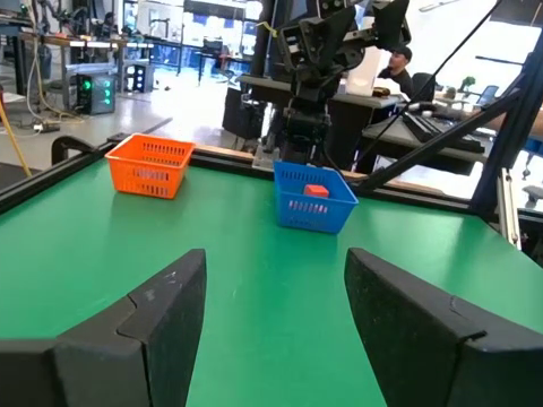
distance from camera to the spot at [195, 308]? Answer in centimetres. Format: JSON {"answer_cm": 9.0}
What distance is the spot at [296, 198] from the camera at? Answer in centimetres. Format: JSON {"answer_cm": 50.9}
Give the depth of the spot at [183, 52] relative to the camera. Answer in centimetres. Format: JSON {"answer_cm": 410.3}
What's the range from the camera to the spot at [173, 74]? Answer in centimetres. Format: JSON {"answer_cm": 420.2}
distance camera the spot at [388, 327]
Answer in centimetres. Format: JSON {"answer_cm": 8.2}
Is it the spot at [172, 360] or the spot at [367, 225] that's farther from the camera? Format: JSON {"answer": "spot at [367, 225]"}
